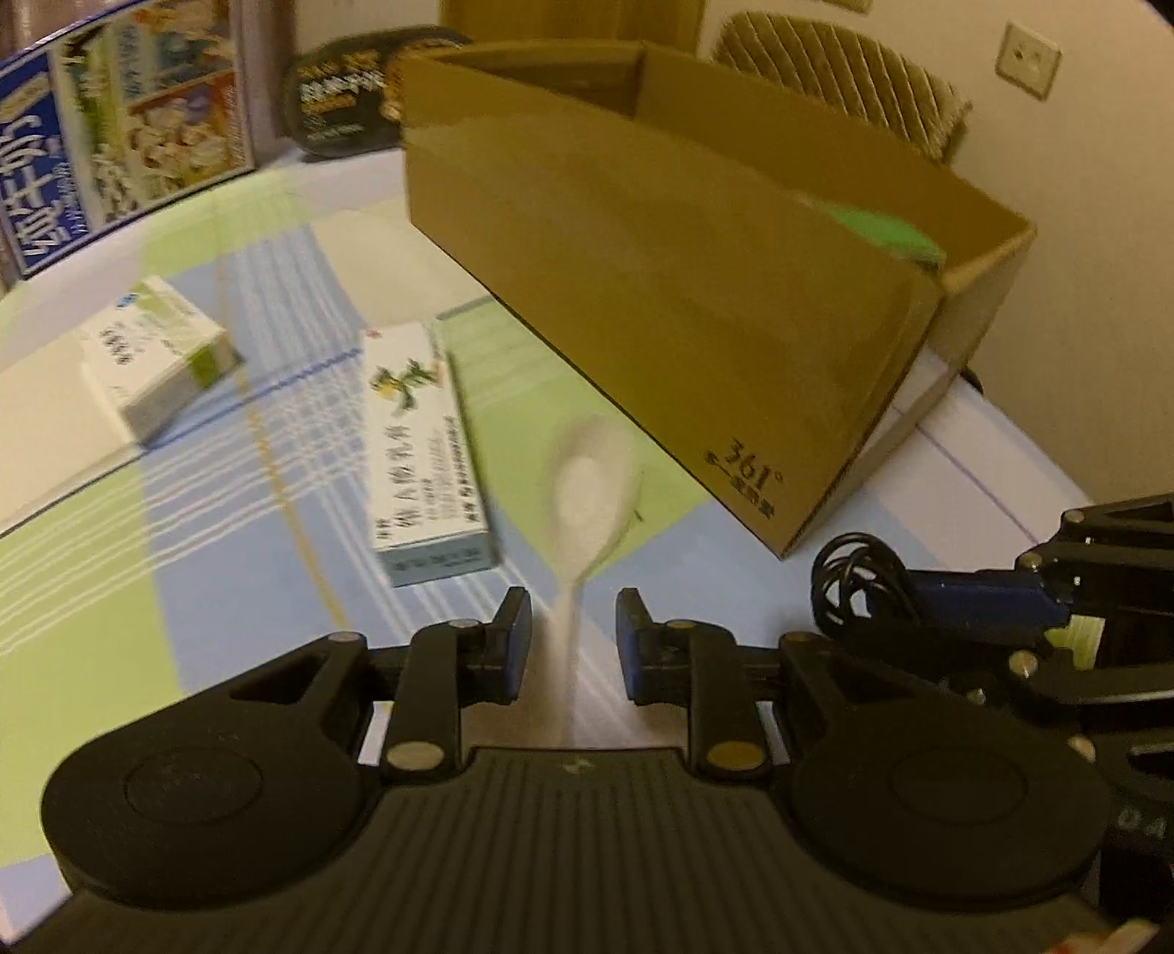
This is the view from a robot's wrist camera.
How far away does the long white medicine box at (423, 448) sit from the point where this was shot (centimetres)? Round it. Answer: 20 cm
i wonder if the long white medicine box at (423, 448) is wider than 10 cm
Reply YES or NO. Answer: NO
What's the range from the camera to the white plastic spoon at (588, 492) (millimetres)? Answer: 225 mm
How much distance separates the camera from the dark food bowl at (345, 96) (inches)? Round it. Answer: 16 in
